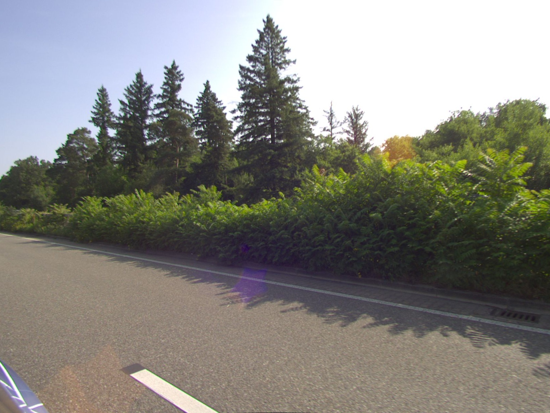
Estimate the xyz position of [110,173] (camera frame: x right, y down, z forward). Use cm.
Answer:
(-3561, -698, 7485)

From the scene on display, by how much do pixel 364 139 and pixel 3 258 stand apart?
222 feet

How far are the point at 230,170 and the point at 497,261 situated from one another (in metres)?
48.7

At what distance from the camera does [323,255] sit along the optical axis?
7.18m

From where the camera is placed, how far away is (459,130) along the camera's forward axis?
134 feet

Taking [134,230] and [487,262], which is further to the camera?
[134,230]

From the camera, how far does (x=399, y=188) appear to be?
7.13 meters

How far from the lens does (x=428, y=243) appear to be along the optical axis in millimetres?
6210

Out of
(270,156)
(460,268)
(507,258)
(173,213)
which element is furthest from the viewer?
(270,156)

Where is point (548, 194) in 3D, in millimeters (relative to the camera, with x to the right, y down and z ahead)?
(4311, -178, 5345)

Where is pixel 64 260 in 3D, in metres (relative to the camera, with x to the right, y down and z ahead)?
(-6.55, 1.61, 10.76)

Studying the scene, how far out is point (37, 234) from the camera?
862 inches

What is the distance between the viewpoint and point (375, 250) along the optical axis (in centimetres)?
683

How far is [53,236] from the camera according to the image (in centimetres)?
1976

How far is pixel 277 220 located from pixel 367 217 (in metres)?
2.30

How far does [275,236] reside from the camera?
8.41 metres

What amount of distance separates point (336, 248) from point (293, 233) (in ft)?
4.55

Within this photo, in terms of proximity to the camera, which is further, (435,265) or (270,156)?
(270,156)

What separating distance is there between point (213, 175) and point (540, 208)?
52529 millimetres

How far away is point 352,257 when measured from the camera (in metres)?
6.87

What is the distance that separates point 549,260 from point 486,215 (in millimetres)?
1026

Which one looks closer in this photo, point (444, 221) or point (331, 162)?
point (444, 221)

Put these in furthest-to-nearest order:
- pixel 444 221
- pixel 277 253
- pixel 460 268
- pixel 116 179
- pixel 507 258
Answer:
1. pixel 116 179
2. pixel 277 253
3. pixel 444 221
4. pixel 460 268
5. pixel 507 258
